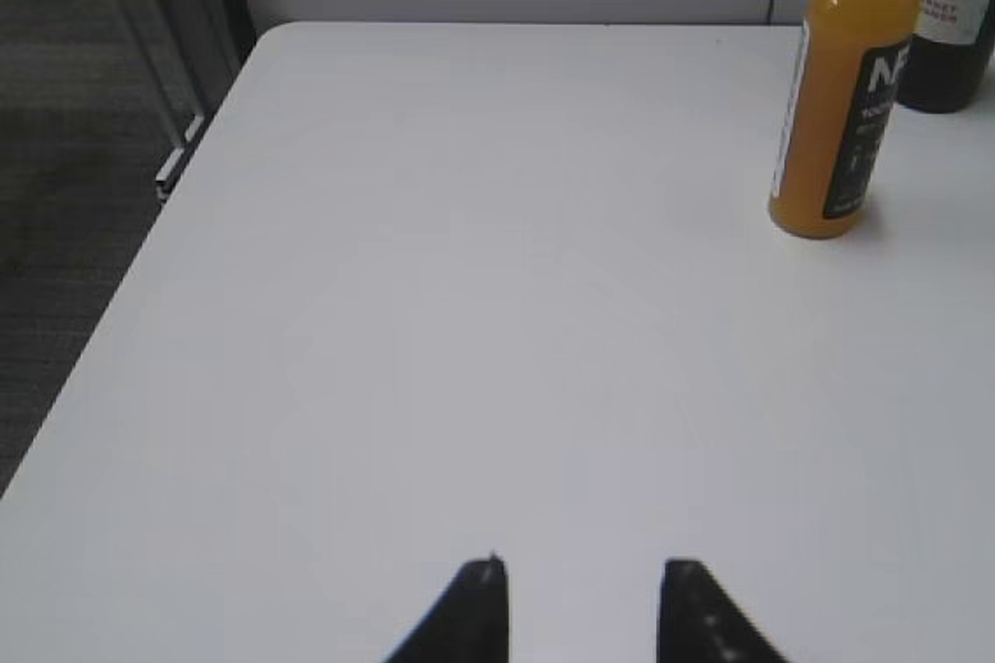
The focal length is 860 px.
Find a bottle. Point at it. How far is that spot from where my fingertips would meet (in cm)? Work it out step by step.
Where the fingertips would meet: at (582, 629), depth ≈ 12.0 cm
Bottle: at (851, 60), depth ≈ 38.2 cm
Ahead = object depth - fingertip depth = 38.2 - 12.0 = 26.2 cm
Right of the fingertips ≈ 12.3 cm
Down from the fingertips ≈ -18.0 cm
Total distance = √(ahead² + right² + down²) = √(26.2² + 12.3² + (-18.0)²) = 34.1 cm
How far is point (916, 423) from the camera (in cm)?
37.9
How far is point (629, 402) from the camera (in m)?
0.395
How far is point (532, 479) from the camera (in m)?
0.372
